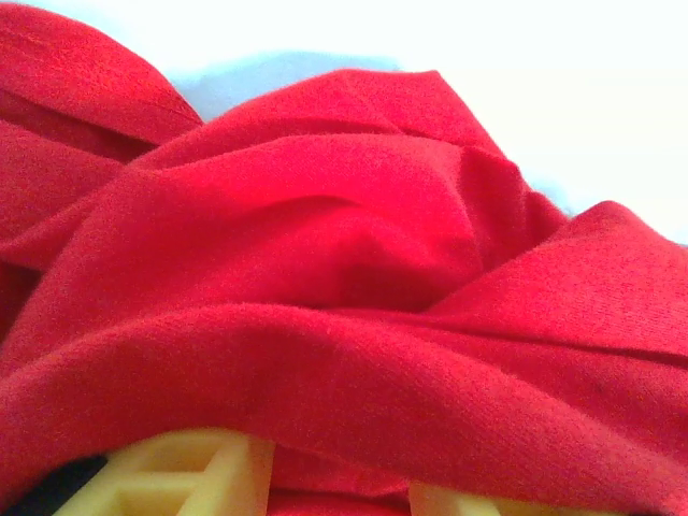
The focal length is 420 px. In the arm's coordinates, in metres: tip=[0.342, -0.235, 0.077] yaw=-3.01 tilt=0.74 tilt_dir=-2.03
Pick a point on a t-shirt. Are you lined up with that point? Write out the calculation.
T-shirt: pixel (344, 280)
Where the gripper would land, going straight down: (259, 380)
Gap right in the image ≈ 0.007 m
Gap up in the image ≈ 0.031 m
Image right, in the arm's axes = (cos(yaw), sin(yaw)) = (cos(-3.01), sin(-3.01)) = (-0.991, -0.131)
Image up, in the arm's axes = (-sin(yaw), cos(yaw)) = (0.131, -0.991)
Move = gap right × image right + gap up × image up = 0.007 × (-0.991, -0.131) + 0.031 × (0.131, -0.991) = (-0.003, -0.032) m
Target = tip + move = (0.342, -0.235) + (-0.003, -0.032) = (0.339, -0.267) m
Distance to move = √((-0.003)² + (-0.032)²) = 0.032 m
Lined up (within 0.02 m)? 0.032 ≥ 0.02, so no
